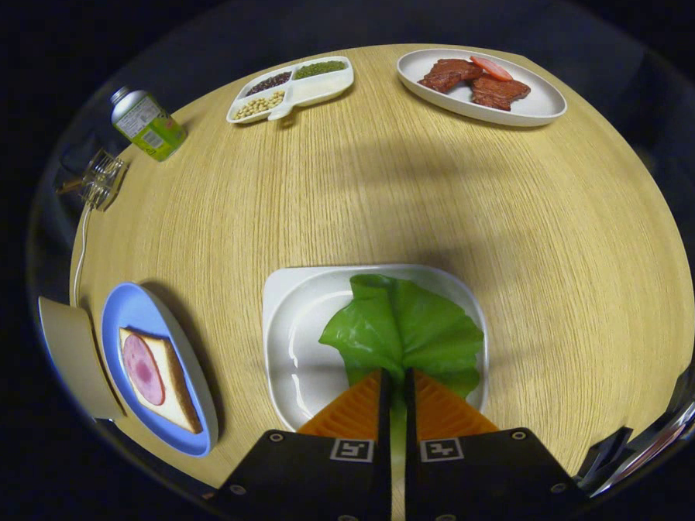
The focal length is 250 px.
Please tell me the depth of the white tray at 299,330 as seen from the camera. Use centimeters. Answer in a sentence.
That's 15.9 cm.
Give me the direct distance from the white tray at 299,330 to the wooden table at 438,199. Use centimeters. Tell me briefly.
About 14.2 cm, straight-line.
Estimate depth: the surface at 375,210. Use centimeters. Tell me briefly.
Roughly 17.7 cm from the viewpoint.
